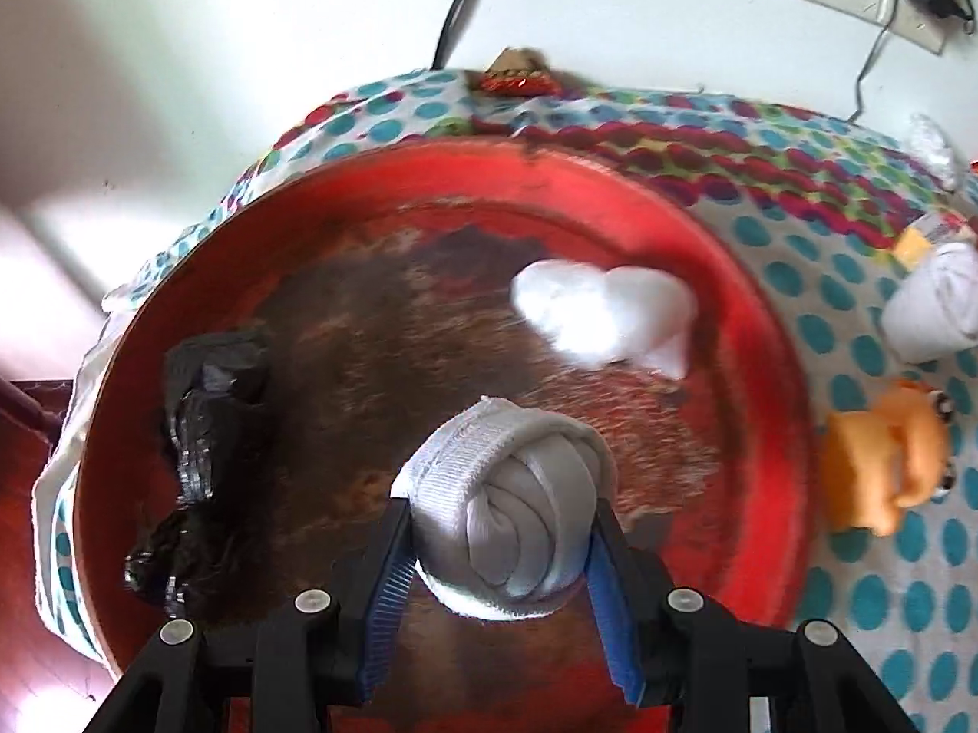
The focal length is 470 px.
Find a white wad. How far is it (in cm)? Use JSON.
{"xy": [606, 316], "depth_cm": 17.2}
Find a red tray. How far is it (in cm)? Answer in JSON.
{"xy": [755, 301], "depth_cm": 16.7}
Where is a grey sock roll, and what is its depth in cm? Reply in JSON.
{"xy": [510, 508], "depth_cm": 9.9}
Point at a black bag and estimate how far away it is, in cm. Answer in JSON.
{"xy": [209, 439], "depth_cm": 16.2}
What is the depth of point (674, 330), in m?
0.176
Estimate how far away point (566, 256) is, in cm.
23.3
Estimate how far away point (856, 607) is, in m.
0.139
